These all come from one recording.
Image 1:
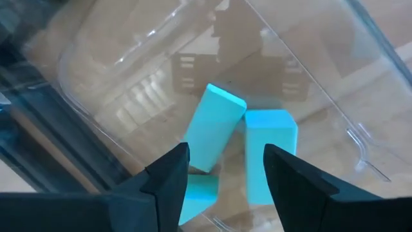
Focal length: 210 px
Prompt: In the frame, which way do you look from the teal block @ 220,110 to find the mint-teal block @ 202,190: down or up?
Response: down

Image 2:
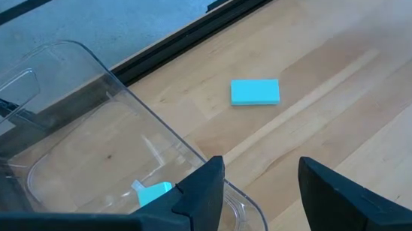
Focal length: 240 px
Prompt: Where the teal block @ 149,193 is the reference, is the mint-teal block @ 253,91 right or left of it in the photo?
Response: right

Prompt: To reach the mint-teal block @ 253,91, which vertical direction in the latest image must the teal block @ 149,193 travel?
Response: up

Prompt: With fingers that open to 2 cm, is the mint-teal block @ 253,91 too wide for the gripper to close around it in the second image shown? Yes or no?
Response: yes

